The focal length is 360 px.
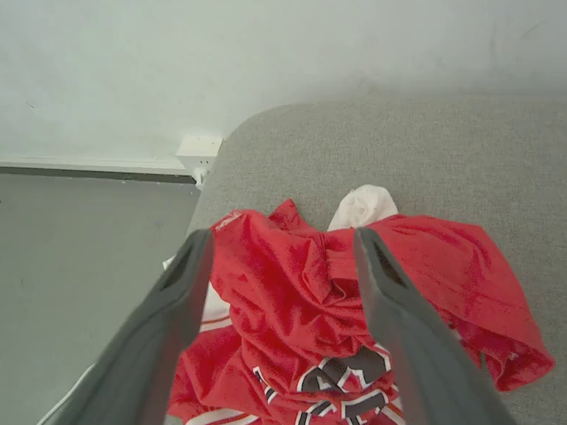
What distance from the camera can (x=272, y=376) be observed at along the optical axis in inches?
8.74

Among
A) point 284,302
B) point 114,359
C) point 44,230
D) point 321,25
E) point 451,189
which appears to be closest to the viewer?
point 114,359

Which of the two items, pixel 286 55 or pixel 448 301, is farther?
pixel 286 55

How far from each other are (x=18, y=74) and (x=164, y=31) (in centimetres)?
40.7

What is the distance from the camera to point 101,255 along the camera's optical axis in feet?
2.79

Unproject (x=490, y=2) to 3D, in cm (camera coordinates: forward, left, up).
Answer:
(35.4, -21.9, 22.3)

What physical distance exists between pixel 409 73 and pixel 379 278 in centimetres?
45.8

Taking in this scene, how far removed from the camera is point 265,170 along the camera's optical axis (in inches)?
14.77

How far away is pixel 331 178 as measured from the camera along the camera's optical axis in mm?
341

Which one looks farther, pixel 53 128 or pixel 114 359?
pixel 53 128

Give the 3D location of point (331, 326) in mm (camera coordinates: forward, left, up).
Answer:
(211, -28, -66)

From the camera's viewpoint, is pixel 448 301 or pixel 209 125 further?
pixel 209 125

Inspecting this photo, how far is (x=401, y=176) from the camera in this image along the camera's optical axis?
32.1cm

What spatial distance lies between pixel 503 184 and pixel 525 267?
7.5 cm

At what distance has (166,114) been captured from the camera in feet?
2.34

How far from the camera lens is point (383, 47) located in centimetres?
44.4

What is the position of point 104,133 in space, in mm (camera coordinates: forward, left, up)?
(835, 413, 184)

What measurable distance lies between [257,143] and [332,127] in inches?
3.38

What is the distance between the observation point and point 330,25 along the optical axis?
1.430 feet

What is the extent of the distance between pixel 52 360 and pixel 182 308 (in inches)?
35.37

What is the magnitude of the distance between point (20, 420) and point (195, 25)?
0.80 meters

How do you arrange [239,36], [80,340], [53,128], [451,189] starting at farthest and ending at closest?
[53,128], [80,340], [239,36], [451,189]

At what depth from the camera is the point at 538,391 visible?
0.21 m
